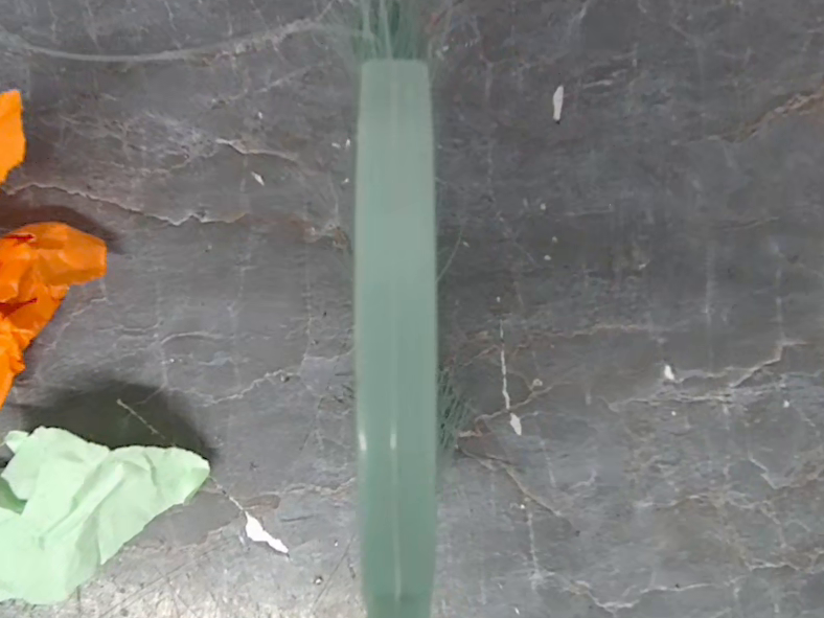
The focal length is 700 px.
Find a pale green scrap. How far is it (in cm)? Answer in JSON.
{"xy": [31, 525], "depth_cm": 20.3}
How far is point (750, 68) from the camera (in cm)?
20.3
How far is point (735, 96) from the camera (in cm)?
20.4
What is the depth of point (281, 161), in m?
0.21
